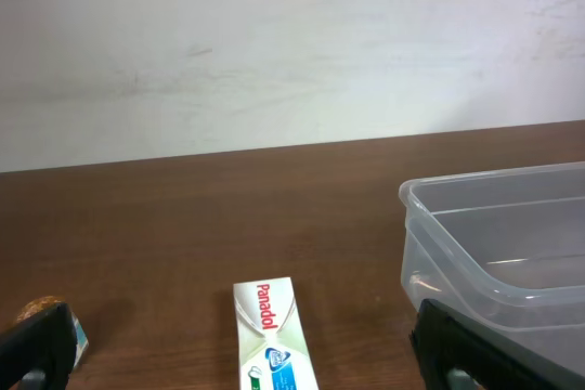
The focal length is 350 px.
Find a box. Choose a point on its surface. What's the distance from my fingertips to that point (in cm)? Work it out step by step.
Where the fingertips would meet: at (244, 320), depth ≈ 9.5 cm
Box: at (274, 355), depth ≈ 23.9 cm
Ahead = object depth - fingertip depth = 23.9 - 9.5 = 14.4 cm
Right of the fingertips ≈ 1.9 cm
Down from the fingertips ≈ 7.5 cm
Distance = √(ahead² + right² + down²) = √(14.4² + 1.9² + 7.5²) = 16.3 cm
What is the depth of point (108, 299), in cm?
33.3
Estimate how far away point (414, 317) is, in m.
0.292
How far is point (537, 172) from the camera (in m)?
0.290
